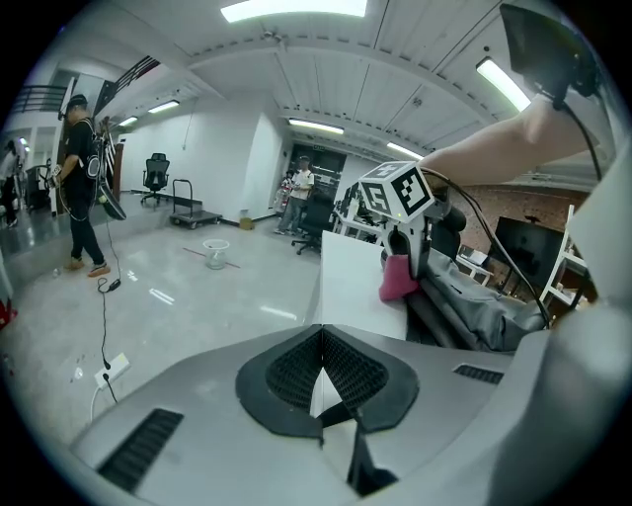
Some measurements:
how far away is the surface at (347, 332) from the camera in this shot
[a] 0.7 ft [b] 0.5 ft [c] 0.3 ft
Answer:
c
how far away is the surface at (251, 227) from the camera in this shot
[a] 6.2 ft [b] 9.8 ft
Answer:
b
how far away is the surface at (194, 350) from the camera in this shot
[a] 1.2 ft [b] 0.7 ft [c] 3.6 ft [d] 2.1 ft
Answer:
d
